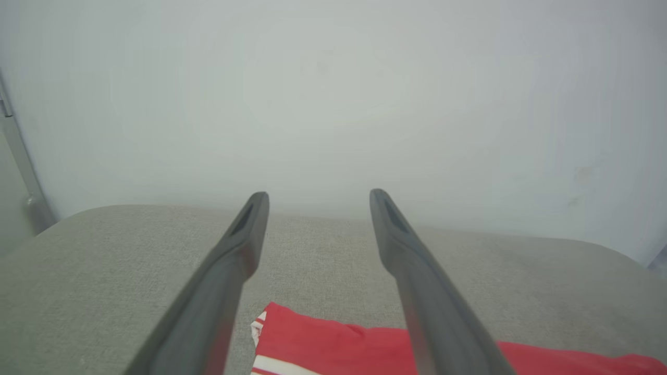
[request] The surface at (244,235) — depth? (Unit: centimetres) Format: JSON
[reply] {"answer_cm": 7.6}
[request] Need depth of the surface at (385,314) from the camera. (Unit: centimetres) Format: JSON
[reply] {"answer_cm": 29.2}
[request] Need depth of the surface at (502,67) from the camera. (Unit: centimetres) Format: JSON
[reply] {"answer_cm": 54.4}
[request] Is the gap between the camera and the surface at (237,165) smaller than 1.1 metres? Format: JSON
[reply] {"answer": true}
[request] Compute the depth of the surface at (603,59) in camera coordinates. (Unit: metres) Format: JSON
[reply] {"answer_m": 0.547}
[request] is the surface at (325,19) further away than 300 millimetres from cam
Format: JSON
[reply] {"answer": true}
